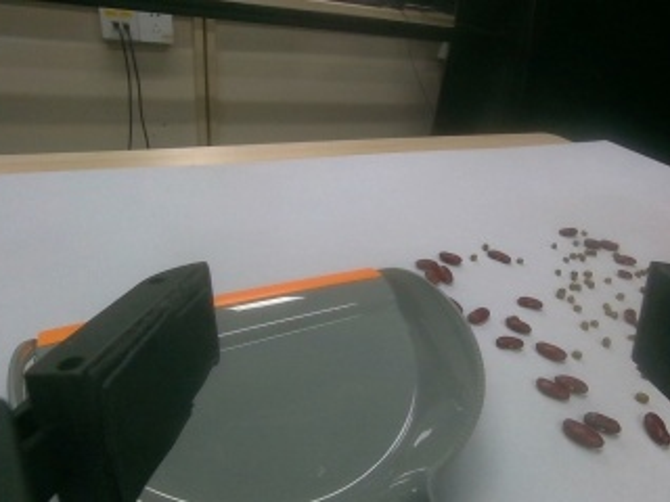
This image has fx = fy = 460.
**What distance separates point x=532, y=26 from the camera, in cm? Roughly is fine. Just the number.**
129

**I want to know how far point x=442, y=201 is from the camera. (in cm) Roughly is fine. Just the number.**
40

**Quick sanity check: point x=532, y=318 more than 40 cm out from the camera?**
No

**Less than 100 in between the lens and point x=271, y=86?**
Yes

